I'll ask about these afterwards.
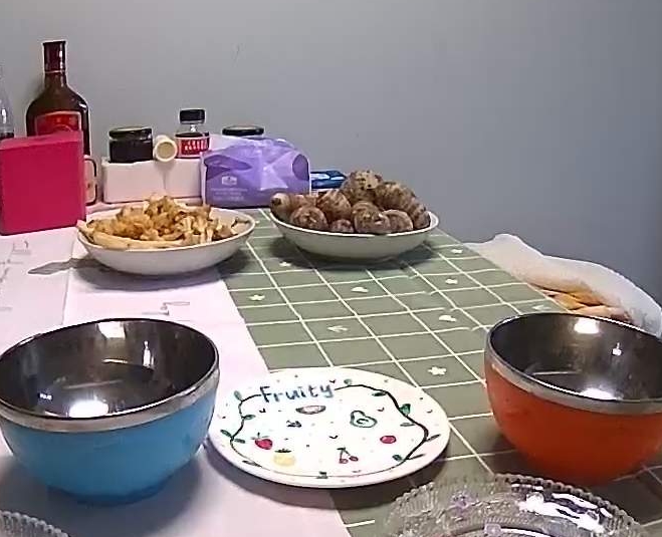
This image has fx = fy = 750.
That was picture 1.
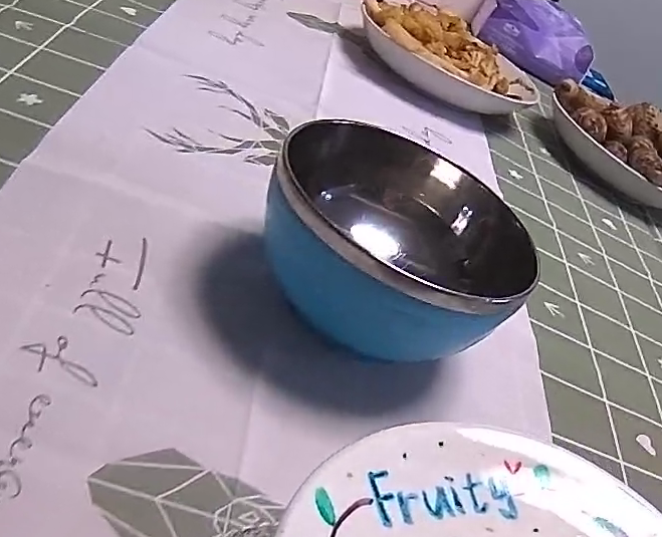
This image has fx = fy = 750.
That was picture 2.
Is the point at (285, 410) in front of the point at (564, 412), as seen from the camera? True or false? true
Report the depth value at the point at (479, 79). ~0.650 metres
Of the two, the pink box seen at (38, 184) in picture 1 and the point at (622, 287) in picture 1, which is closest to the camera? the pink box seen at (38, 184) in picture 1
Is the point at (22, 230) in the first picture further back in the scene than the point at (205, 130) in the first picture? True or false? false
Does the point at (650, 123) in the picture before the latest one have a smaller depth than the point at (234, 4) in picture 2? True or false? false
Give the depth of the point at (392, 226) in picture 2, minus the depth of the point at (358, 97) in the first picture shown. -0.914 metres
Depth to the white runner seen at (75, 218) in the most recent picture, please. ~0.338 metres
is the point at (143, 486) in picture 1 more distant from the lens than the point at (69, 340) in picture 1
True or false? false
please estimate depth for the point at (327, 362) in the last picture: ~0.333 metres
